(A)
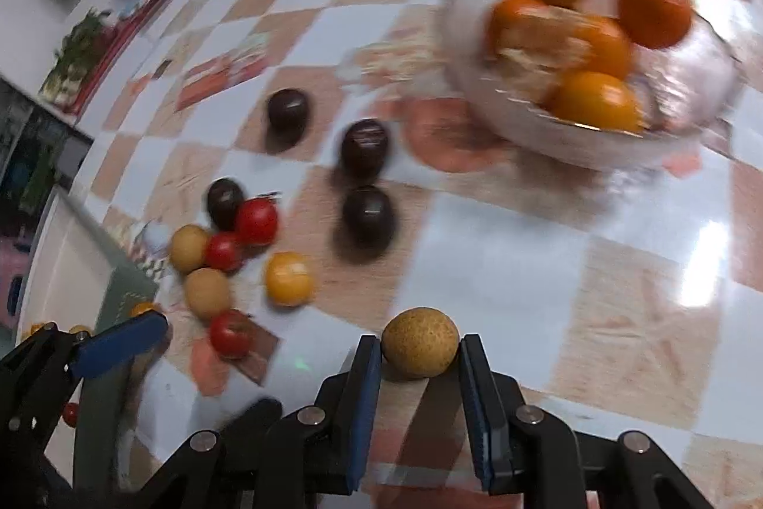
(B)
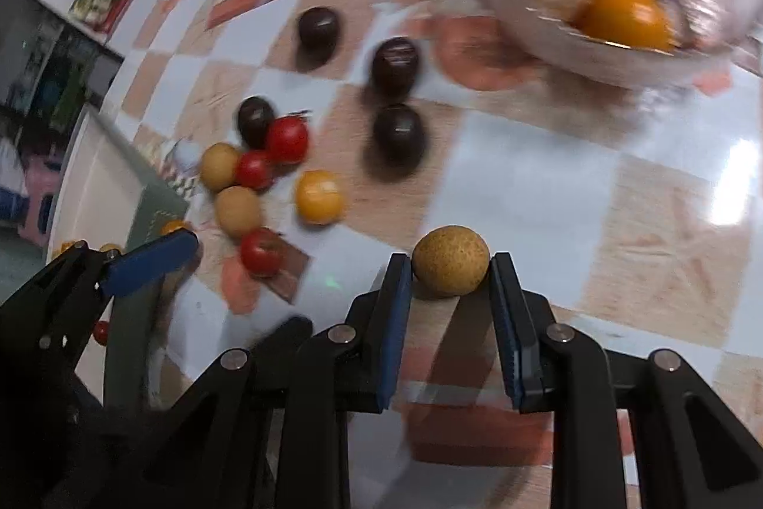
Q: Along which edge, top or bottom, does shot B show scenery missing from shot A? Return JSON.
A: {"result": "bottom"}
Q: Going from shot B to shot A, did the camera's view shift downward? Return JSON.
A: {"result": "no"}
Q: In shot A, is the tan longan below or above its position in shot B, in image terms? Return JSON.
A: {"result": "below"}
